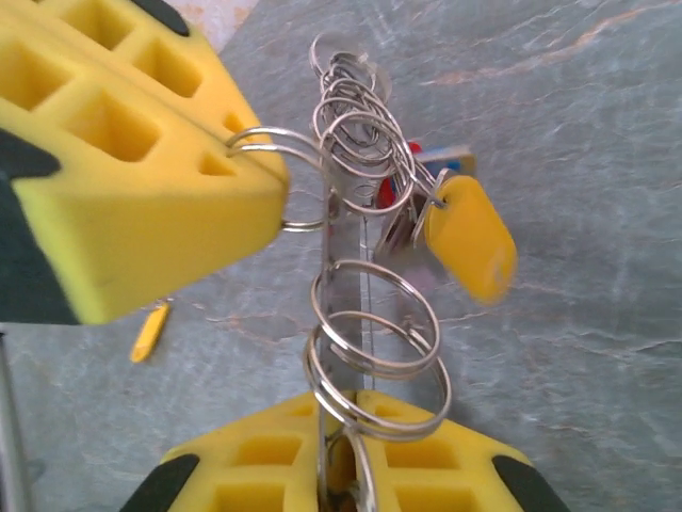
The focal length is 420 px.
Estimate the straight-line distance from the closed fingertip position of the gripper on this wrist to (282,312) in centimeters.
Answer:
16.1

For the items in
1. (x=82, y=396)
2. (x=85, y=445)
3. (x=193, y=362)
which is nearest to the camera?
(x=193, y=362)

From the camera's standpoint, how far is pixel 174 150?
0.206 feet

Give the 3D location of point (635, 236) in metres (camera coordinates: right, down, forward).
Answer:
(0.115, -0.006, 0.163)

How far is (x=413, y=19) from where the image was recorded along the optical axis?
0.324 metres

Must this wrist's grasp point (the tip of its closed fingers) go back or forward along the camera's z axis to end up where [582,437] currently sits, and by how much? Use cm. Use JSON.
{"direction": "forward", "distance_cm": 4.9}

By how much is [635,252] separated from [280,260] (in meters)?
0.191

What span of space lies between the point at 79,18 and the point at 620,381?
179 mm

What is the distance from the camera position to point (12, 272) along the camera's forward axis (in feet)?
0.197

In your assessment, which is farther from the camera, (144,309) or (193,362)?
(144,309)

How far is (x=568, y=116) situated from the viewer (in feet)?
0.675

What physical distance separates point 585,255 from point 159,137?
6.57 inches

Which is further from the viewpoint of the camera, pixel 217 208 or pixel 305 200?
pixel 305 200

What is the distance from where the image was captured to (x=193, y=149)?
6.5 centimetres

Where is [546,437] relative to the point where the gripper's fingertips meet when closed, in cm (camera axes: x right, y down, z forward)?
(7.2, 3.1, 5.4)

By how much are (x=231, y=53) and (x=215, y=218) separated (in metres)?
0.515

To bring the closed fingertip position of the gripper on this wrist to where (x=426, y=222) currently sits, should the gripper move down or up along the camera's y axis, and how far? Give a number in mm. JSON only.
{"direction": "up", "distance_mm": 43}

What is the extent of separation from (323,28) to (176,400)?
353 mm

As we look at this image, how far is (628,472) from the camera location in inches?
5.19

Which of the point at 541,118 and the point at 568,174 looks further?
the point at 541,118

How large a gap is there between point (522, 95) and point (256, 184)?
0.681 ft

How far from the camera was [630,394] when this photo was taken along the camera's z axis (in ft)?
0.462

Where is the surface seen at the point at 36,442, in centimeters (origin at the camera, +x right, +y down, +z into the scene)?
(-24.7, 15.2, 33.1)

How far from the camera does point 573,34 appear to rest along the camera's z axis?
22.9 centimetres

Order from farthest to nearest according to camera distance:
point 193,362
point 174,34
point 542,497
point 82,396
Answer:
point 82,396 > point 193,362 > point 174,34 > point 542,497

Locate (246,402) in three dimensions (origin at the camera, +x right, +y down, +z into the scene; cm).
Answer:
(-5.5, 8.4, 23.2)

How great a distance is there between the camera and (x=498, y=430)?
0.157m
